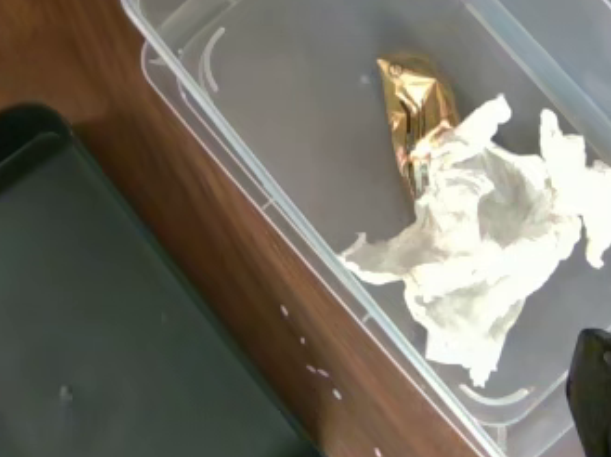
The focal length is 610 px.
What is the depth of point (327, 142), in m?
0.358
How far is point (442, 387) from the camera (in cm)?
32.3
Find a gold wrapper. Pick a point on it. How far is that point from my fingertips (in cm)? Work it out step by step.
Where the fingertips would meet: pixel (276, 365), depth ≈ 9.5 cm
Gold wrapper: pixel (418, 95), depth ≈ 33.3 cm
Forward = object depth - fingertip depth = 33.3 - 9.5 = 23.8 cm
Right of the fingertips ≈ 7.6 cm
Down from the fingertips ≈ -6.5 cm
Straight-line distance = sqrt(forward^2 + right^2 + down^2) = sqrt(23.8^2 + 7.6^2 + (-6.5)^2) = 25.8 cm
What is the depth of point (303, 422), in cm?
33.7
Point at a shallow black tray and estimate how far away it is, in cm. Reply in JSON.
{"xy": [2, 253], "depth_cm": 33.6}
